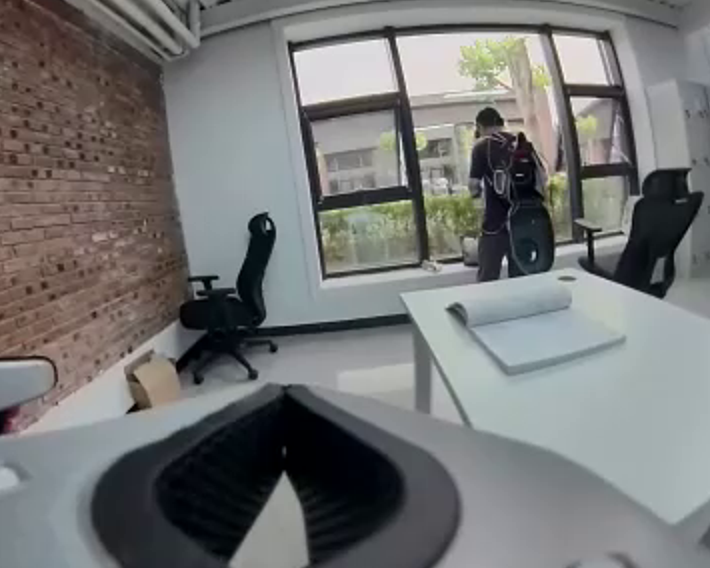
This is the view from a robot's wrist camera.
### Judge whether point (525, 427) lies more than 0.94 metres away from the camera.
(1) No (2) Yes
(1) No

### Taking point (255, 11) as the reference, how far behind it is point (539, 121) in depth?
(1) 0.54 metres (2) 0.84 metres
(2) 0.84 metres

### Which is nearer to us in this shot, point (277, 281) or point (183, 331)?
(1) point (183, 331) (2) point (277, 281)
(1) point (183, 331)

